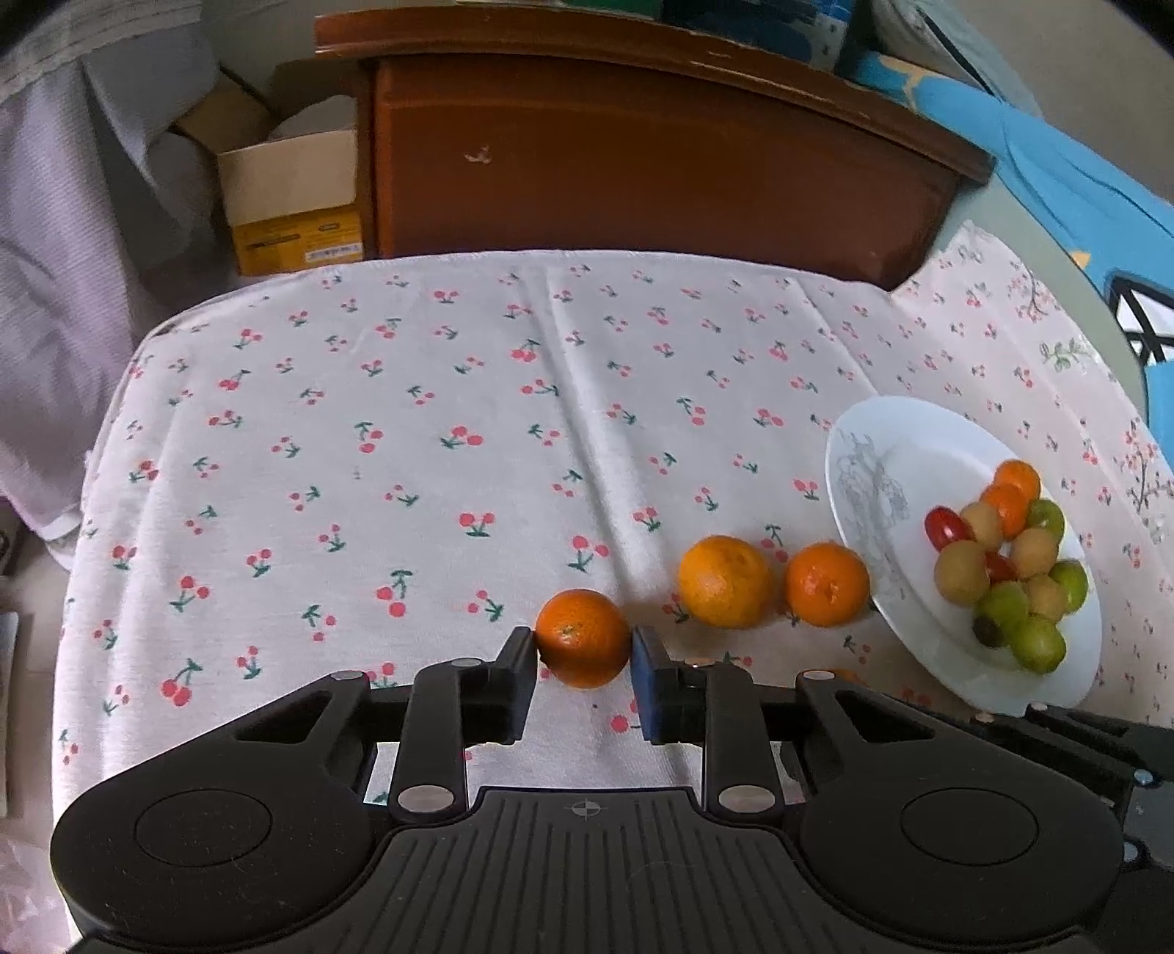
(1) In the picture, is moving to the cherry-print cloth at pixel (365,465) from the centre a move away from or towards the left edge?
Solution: Towards.
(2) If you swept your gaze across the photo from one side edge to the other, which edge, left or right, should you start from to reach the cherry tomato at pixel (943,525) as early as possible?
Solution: Right.
